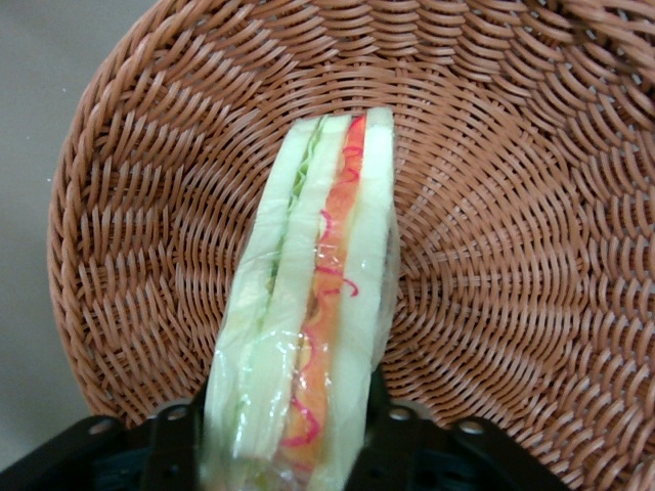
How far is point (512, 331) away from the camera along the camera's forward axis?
200mm

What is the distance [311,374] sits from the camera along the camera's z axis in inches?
4.31

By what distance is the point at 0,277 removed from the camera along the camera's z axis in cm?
25.6

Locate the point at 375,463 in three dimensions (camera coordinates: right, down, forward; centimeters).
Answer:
(1.0, 4.7, 8.7)

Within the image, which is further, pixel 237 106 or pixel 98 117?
pixel 237 106

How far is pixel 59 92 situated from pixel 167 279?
12.4 centimetres

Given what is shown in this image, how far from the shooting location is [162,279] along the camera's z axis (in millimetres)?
222

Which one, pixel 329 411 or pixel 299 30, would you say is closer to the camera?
pixel 329 411

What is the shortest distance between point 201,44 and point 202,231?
0.093m

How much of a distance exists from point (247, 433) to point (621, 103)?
17.4 centimetres

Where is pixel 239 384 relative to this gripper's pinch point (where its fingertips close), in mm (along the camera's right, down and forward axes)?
(-13, -15, -53)

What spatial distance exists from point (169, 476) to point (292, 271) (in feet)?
0.203

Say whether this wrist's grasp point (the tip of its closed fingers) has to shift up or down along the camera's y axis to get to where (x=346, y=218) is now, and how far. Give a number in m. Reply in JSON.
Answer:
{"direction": "up", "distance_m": 0.063}

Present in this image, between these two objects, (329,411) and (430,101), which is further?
(430,101)

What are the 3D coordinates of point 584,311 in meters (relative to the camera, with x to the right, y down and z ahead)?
(0.122, 0.029, 0.190)

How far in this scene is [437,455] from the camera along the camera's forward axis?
0.339 feet

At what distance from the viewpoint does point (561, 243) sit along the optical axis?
0.190m

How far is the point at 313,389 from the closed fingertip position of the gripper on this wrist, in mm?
58

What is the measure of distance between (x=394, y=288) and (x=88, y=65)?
0.208 metres

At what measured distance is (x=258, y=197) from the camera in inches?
8.26

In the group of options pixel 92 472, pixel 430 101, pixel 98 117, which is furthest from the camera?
pixel 430 101

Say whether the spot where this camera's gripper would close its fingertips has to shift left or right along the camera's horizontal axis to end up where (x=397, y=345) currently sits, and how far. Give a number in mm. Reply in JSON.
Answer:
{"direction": "right", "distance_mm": 49}

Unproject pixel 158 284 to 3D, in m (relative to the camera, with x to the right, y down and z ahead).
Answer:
(-0.097, 0.019, 0.222)

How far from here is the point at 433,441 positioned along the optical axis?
0.356ft

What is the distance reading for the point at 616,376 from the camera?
17.7 cm

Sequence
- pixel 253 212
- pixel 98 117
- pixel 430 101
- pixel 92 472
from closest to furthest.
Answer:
1. pixel 92 472
2. pixel 98 117
3. pixel 430 101
4. pixel 253 212

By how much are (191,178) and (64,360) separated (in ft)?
0.523
